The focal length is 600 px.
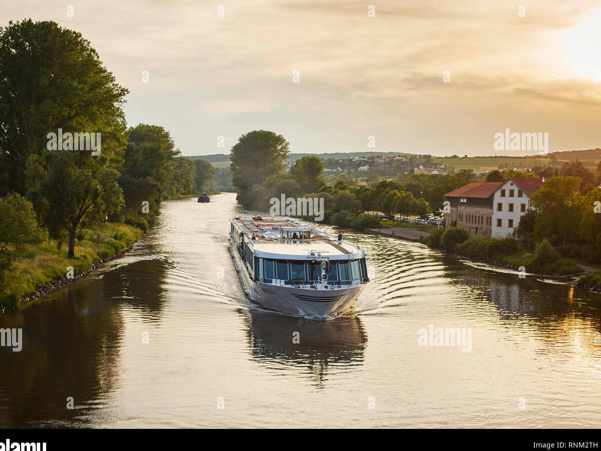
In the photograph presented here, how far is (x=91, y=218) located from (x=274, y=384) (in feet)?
113

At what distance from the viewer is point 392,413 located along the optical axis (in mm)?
21629

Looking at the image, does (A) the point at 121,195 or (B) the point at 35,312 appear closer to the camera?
(B) the point at 35,312

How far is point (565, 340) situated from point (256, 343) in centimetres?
1672

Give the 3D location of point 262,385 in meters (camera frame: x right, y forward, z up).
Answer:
(-1.55, 24.30, -6.47)

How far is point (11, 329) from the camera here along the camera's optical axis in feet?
102

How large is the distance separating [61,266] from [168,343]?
21.3 metres

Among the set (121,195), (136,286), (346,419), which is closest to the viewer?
(346,419)

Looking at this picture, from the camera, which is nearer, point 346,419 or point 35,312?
point 346,419

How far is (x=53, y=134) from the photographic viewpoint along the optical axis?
5354 cm

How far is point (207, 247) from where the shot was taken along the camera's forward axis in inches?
2799

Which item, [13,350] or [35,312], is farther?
[35,312]

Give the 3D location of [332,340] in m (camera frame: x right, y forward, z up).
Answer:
(1.66, 31.08, -5.93)

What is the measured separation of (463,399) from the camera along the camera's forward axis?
23.3 metres

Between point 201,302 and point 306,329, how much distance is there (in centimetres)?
1004

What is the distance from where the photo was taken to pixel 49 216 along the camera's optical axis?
5028 centimetres

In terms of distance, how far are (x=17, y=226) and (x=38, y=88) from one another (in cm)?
2312

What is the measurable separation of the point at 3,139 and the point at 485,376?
4795 centimetres

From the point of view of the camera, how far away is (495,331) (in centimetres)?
3414

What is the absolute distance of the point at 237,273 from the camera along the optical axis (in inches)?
2036

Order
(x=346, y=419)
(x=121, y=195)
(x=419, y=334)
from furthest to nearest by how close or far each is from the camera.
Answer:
(x=121, y=195) > (x=419, y=334) > (x=346, y=419)

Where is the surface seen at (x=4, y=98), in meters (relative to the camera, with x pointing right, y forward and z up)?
(-26.37, 53.63, 11.30)

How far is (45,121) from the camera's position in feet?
178
